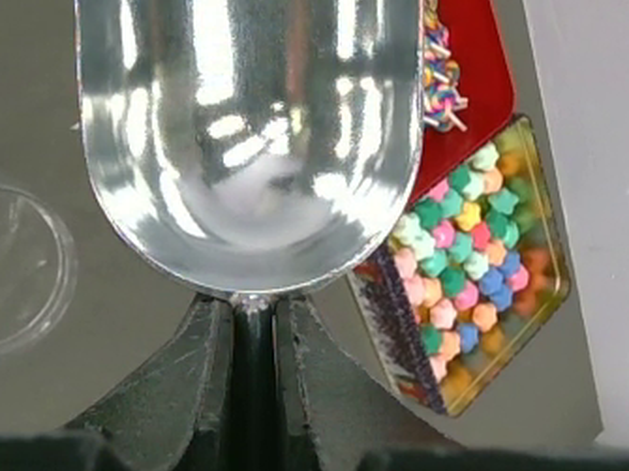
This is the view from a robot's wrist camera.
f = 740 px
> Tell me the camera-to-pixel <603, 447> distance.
approximately 31.6in
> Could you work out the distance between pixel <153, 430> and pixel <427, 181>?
approximately 17.0in
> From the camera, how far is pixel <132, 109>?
approximately 4.7in
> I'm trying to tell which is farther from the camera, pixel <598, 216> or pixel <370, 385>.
pixel <598, 216>
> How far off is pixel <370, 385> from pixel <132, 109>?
approximately 2.4in
